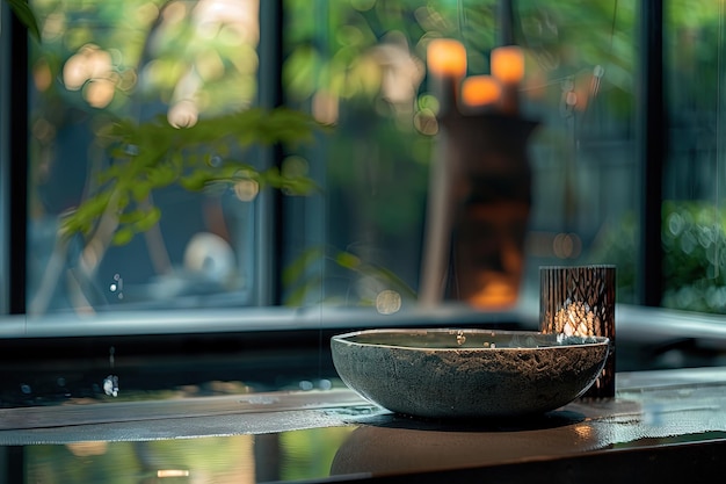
[request] In this picture, how far from the camera is the spot at pixel [179, 15]?
[reply] ~216 centimetres.
[request] Along the viewing direction, how far away is the bowl rim?
[reply] ~160 centimetres.
[request] In this picture, how far from the camera is the mesh candle holder?
[reply] ~178 centimetres.
[request] Which sits closer to the camera, the stone bowl or the spot at pixel [655, 106], in this frame?
[reply] The stone bowl.
[request] Please tell me the depth of the spot at pixel [488, 163] as seen from the camera.
[reply] ~215 centimetres.
[request] distance camera the spot at pixel [295, 313]
[reply] ~204 centimetres.
